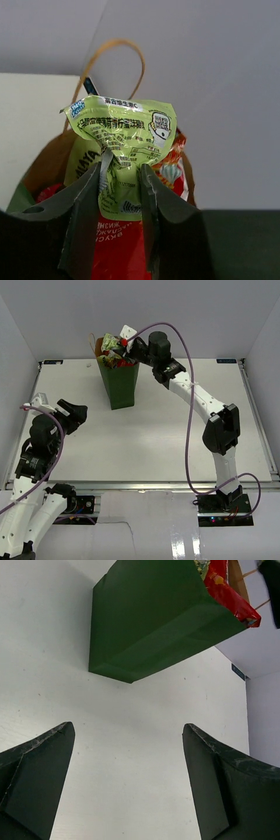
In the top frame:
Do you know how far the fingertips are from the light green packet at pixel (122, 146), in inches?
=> It measures 0.6 in.
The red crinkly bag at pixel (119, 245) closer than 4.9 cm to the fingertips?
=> No.
